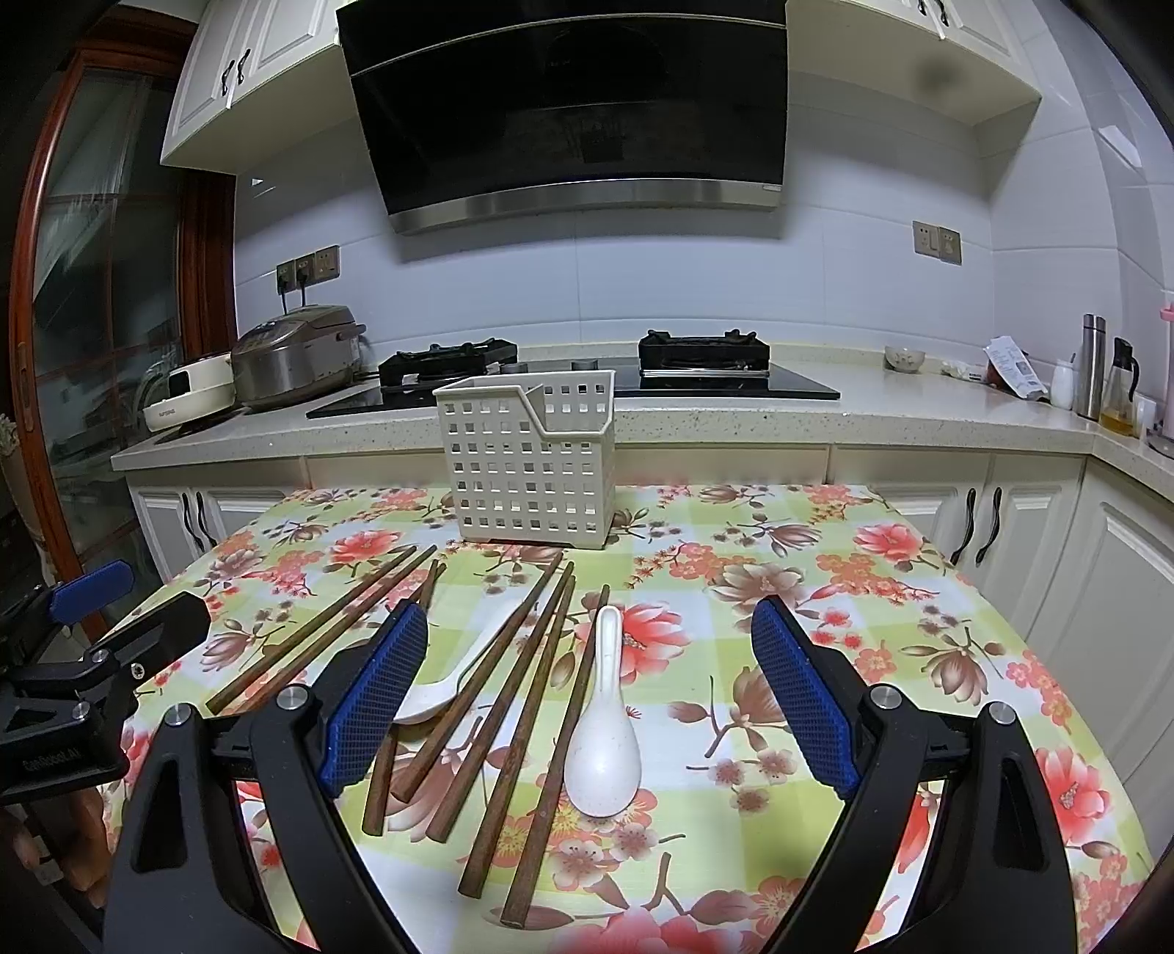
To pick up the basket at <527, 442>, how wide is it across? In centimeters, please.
14.7 centimeters
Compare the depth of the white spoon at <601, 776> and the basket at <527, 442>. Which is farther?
the basket
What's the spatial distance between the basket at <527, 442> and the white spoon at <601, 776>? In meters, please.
0.266 meters
